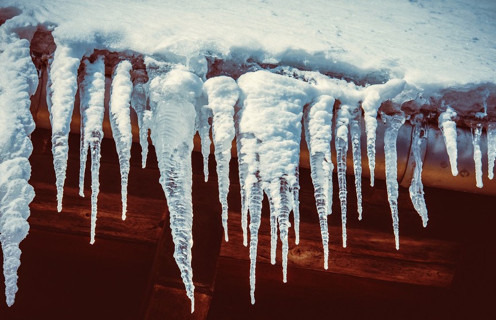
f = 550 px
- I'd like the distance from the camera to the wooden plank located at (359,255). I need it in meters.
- about 1.472 meters
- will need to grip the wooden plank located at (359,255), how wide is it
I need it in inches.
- about 4.7 inches
